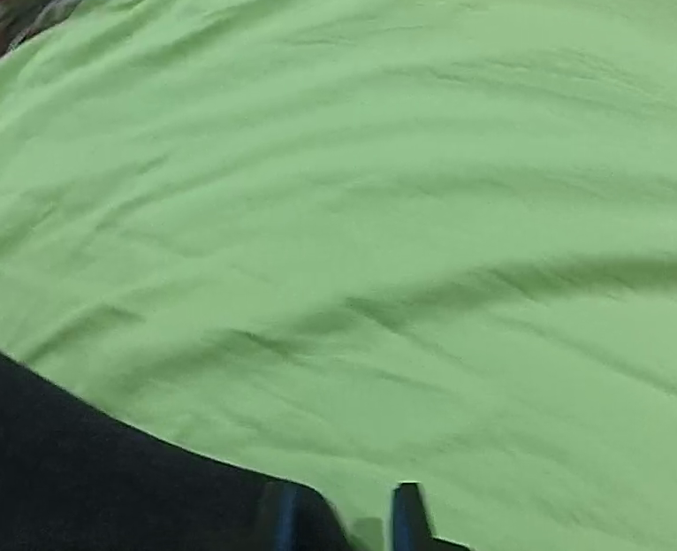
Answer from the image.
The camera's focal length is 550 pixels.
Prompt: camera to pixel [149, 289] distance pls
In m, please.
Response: 0.168

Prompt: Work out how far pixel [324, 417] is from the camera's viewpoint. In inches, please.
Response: 5.7

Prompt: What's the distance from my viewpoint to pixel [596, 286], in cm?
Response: 15.9

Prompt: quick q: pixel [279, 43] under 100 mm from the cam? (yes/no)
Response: No.

